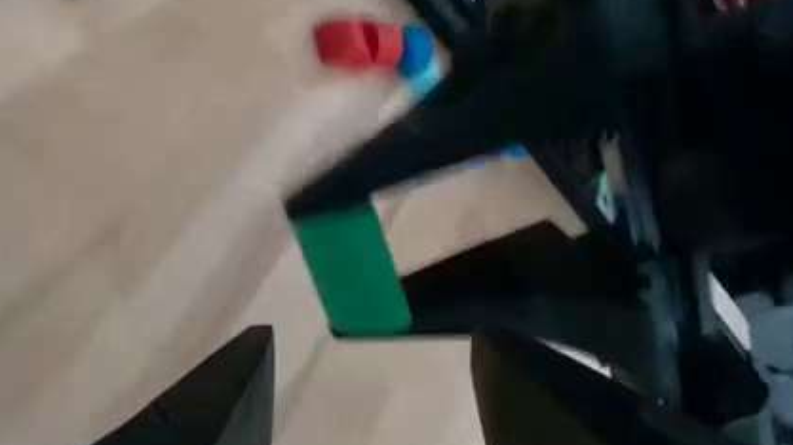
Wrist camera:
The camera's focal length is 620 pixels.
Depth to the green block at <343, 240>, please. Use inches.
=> 6.0
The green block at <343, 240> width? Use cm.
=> 2.1
